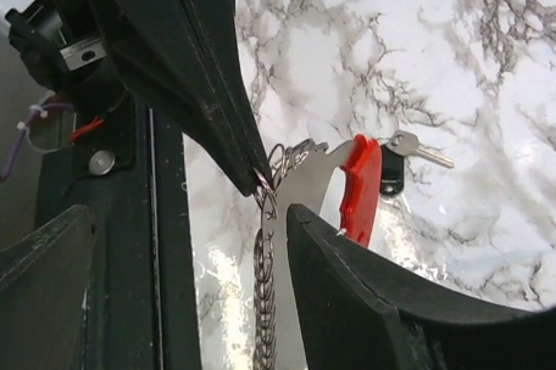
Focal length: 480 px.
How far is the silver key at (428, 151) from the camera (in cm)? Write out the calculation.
True size: about 4.8 cm
Edges: (390, 139), (449, 159)
Size in the image = sqrt((449 - 390)^2 + (159 - 139)^2) = 62 px
Distance from the camera = focal length * true size / size in the image = 480 * 4.8 / 62 = 37.2 cm
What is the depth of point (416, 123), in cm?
40.5
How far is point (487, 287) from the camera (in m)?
0.322
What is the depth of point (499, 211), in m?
0.346
